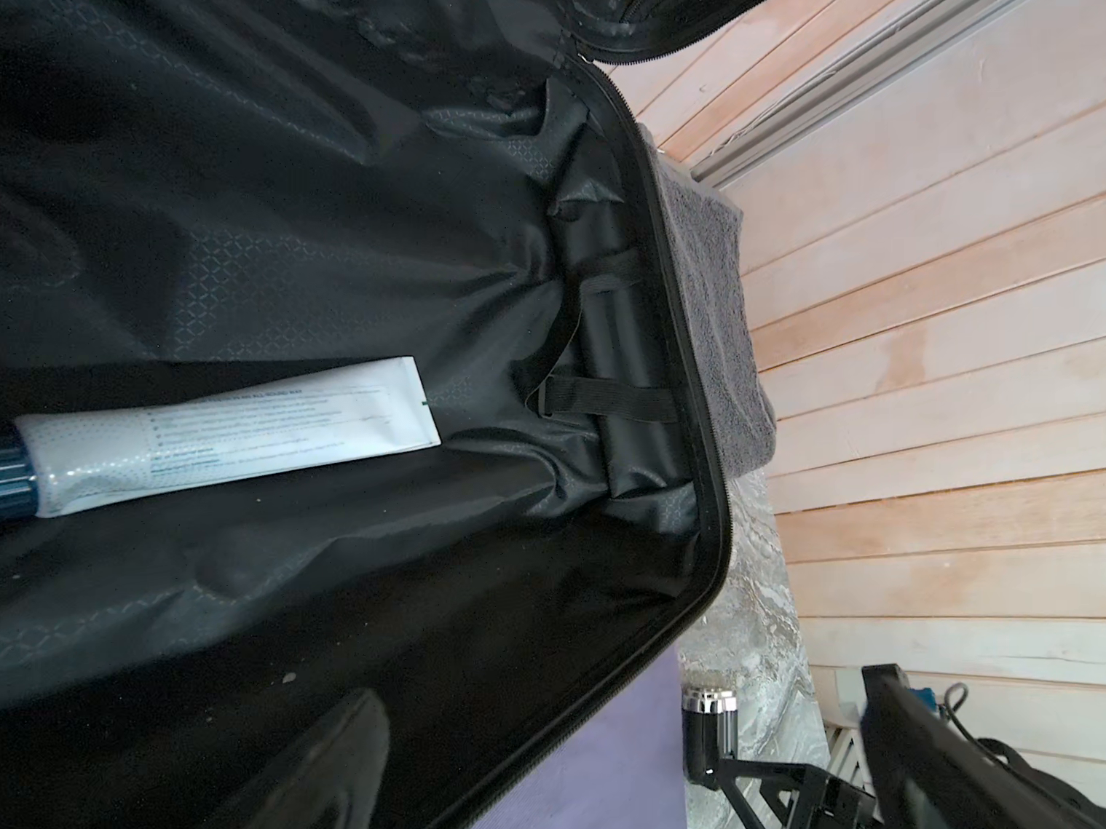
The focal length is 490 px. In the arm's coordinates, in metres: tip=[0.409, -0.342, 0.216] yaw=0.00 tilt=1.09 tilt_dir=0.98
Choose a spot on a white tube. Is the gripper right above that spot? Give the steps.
White tube: pixel (342, 414)
Spot straight below the gripper: (306, 675)
Gap right in the image ~ -0.009 m (measured in the arm's xy plane; from this camera angle, the point appears right of the landing spot)
Gap up in the image ~ 0.106 m
Image right, in the arm's axes = (cos(yaw), sin(yaw)) = (cos(0.00), sin(0.00)) = (1.000, 0.000)
Image up, in the arm's axes = (-sin(yaw), cos(yaw)) = (0.000, 1.000)
Move = gap right * image right + gap up * image up = -0.009 * (1.000, 0.000) + 0.106 * (0.000, 1.000) = (-0.009, 0.106) m
New position = tip + move = (0.409, -0.342) + (-0.009, 0.106) = (0.400, -0.236) m
Distance to move = sqrt((-0.009)**2 + 0.106**2) = 0.106 m
Lined up (within 0.02 m)? 0.106 >= 0.02, so no
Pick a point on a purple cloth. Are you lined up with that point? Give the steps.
Purple cloth: pixel (600, 799)
Spot straight below the gripper: (306, 675)
Gap right in the image ~ 0.186 m
Gap up in the image ~ -0.077 m
Image right, in the arm's axes = (cos(yaw), sin(yaw)) = (cos(0.00), sin(0.00)) = (1.000, 0.000)
Image up, in the arm's axes = (-sin(yaw), cos(yaw)) = (0.000, 1.000)
Move = gap right * image right + gap up * image up = 0.186 * (1.000, 0.000) + (-0.077) * (0.000, 1.000) = (0.186, -0.077) m
New position = tip + move = (0.409, -0.342) + (0.186, -0.077) = (0.595, -0.419) m
Distance to move = sqrt(0.186**2 + (-0.077)**2) = 0.201 m
Lined up (within 0.02 m)? 0.201 >= 0.02, so no
